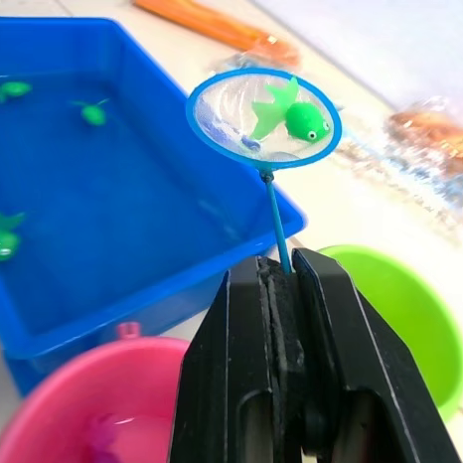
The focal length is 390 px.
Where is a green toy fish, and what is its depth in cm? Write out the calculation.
Location: (293, 112)
Endpoints: (252, 107), (319, 110)
Size in the image = √((319 - 252)² + (110 - 107)²) = 67 px
True size ≈ 3.3 cm
Depth = focal length × true size / size in the image = 390 × 3.3 / 67 = 19.2 cm
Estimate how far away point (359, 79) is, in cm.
67.4
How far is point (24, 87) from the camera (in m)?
0.336
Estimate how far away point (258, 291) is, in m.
0.071
